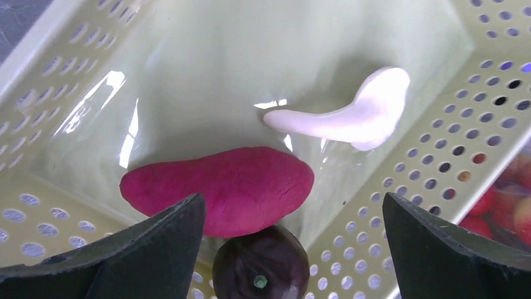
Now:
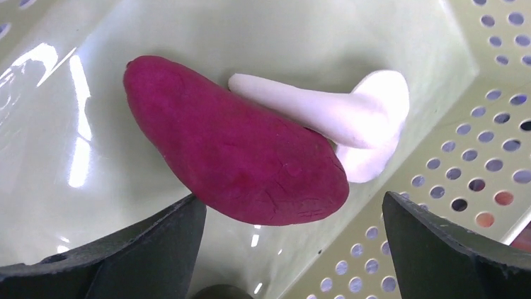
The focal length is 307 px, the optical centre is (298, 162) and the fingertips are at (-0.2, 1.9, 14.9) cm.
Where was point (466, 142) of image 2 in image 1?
[464, 103]
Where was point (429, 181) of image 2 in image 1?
[434, 137]
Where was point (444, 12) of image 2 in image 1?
out of view
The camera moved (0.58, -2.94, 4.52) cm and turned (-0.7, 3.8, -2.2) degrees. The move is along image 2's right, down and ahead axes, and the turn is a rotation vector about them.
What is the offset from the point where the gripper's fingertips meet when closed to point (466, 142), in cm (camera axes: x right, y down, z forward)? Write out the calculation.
Match in image 1: (464, 103)
Lens distortion: small
With the camera's turn undone = (464, 103) rotated by (0.7, -3.8, 2.2) degrees = (441, 107)
Parallax in y = 107 - 142 = -35 px
Pixels from centre = 107 - 162 = -55 px
Depth = (focal length * move down - pixels from centre * move ahead) / parallax = (307 * (-2.94) - (-55) * 4.52) / (-35) = (-902.58 - (-248.6)) / (-35) = -653.98 / (-35) = 18.7 cm
Right of the camera: about 10.4 cm
Down from the camera: about -1.2 cm
Offset = (right, down, depth) - fingertips = (10.4, -1.2, 18.7) - (-0.2, 1.9, 14.9) = (10.6, -3.1, 3.8) cm
Between the fingers? no
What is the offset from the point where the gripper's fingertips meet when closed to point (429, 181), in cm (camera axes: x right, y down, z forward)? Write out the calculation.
Match in image 1: (434, 137)
Lens distortion: small
With the camera's turn undone = (434, 137) rotated by (0.7, -3.8, 2.2) degrees = (411, 139)
Parallax in y = 139 - 181 = -42 px
Pixels from centre = 139 - 162 = -23 px
Depth = (focal length * move down - pixels from centre * move ahead) / parallax = (307 * (-2.94) - (-23) * 4.52) / (-42) = (-902.58 - (-103.96)) / (-42) = -798.62 / (-42) = 19.0 cm
Right of the camera = (x - centre x) * depth / focal length = (429 - 298) * 19.0 / 307 = 8.1 cm
Down from the camera = (y - centre y) * depth / focal length = (181 - 162) * 19.0 / 307 = 1.2 cm
Offset = (right, down, depth) - fingertips = (8.1, 1.2, 19.0) - (-0.2, 1.9, 14.9) = (8.3, -0.7, 4.1) cm
Between the fingers? no
